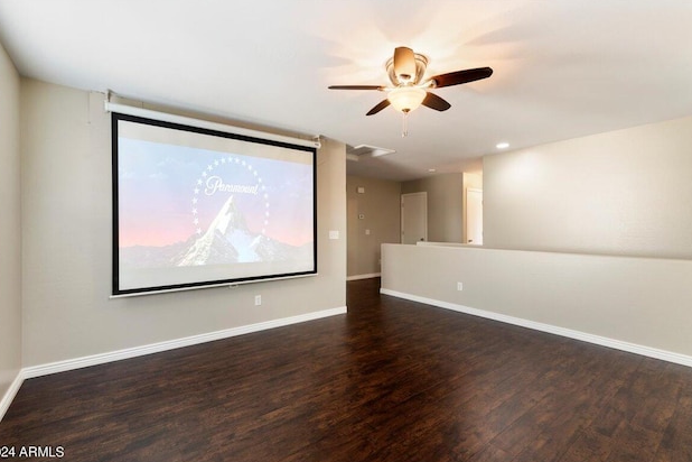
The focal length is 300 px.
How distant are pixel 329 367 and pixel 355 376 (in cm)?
29

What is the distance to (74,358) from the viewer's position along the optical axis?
2.70 m

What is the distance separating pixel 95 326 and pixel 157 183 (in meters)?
1.46

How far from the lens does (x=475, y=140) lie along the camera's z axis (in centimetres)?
439

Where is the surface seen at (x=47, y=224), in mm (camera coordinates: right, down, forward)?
(-2602, -53, 2592)

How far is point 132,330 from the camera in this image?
2.97 meters

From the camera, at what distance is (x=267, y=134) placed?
3.65m

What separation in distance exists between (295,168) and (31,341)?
303 centimetres

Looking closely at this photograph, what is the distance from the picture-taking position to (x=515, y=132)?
405 centimetres

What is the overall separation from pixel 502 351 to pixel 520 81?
2593 mm

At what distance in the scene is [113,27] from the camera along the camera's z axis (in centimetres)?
191

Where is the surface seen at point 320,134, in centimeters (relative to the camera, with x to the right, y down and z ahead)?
(-35, -132, 412)

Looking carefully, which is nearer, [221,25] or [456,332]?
[221,25]

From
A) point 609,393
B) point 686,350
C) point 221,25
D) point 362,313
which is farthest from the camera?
point 362,313

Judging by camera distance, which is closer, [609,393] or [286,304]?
[609,393]

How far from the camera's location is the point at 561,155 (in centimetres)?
446

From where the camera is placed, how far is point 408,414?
2079 millimetres

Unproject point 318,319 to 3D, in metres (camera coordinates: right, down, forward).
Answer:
(-0.39, 1.25, 4.27)

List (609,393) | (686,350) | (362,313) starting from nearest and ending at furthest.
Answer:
(609,393) < (686,350) < (362,313)

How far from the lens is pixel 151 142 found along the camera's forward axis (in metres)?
2.97

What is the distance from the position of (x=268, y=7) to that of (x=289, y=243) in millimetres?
2641

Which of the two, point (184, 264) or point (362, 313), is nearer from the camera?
point (184, 264)

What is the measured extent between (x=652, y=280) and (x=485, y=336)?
1.73m
